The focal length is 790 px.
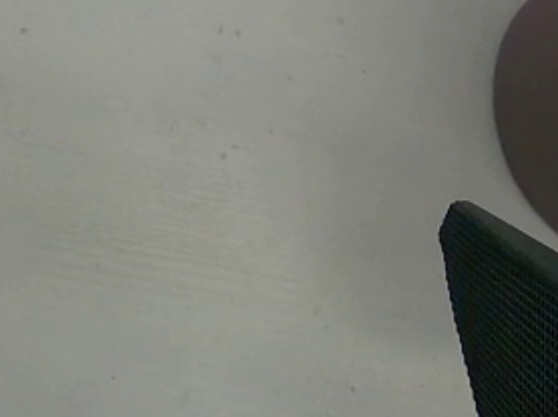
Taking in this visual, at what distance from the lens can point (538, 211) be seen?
38.2cm

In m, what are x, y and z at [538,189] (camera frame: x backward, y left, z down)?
(-0.372, -0.121, -0.009)

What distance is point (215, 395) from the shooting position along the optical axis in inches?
12.81

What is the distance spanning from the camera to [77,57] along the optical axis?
1.078 ft

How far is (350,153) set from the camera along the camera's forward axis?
0.360 metres

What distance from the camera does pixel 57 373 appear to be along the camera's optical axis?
30.8 cm

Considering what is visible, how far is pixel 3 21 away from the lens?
12.65 inches

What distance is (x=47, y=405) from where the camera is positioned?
30.6 centimetres

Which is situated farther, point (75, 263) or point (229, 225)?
point (229, 225)

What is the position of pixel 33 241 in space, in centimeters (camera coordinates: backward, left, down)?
(-31.2, 9.9, 1.3)

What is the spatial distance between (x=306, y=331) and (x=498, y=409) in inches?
8.88

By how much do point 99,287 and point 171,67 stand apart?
10.0 cm

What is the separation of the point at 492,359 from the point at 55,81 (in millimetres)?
254

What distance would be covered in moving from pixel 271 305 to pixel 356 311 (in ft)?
0.126

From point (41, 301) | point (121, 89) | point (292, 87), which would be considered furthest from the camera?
point (292, 87)

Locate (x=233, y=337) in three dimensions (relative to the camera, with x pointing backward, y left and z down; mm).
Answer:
(-331, 19, 53)

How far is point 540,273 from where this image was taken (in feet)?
0.341

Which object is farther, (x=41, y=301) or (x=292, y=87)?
(x=292, y=87)

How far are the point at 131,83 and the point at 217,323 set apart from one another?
0.109m

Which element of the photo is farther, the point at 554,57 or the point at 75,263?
the point at 554,57

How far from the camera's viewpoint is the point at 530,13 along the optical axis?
373 millimetres

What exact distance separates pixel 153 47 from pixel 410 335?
0.171 meters

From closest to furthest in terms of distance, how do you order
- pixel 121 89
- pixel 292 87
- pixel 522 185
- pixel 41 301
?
pixel 41 301 → pixel 121 89 → pixel 292 87 → pixel 522 185
